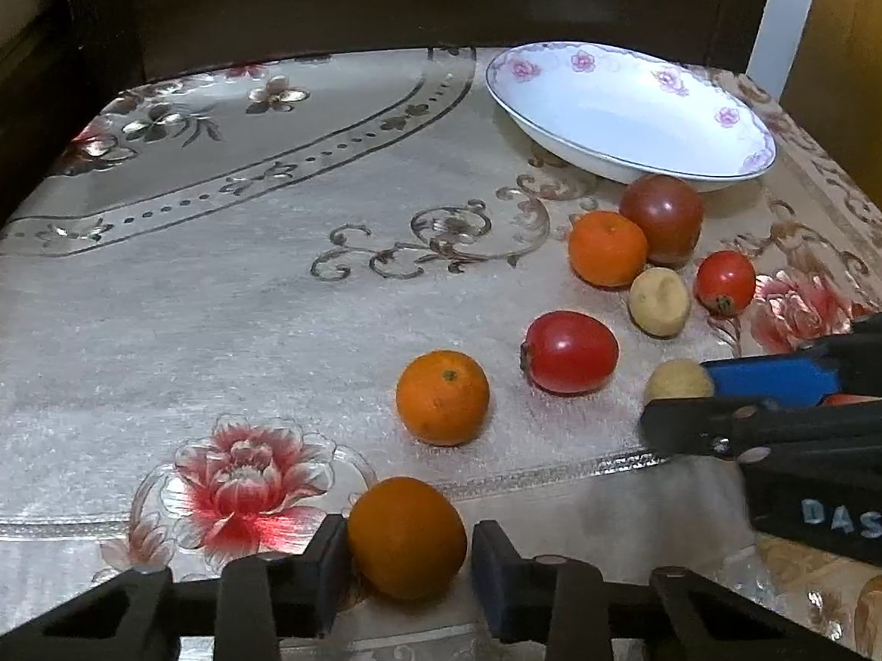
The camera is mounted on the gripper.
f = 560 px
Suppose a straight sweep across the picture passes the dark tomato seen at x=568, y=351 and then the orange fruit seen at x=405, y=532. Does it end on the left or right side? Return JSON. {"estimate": "left"}
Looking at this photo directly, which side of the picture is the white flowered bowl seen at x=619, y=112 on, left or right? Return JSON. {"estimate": "right"}
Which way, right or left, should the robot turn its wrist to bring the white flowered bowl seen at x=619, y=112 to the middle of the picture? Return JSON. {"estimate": "right"}
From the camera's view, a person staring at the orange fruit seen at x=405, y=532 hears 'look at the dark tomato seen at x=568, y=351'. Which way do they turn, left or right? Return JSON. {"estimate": "right"}
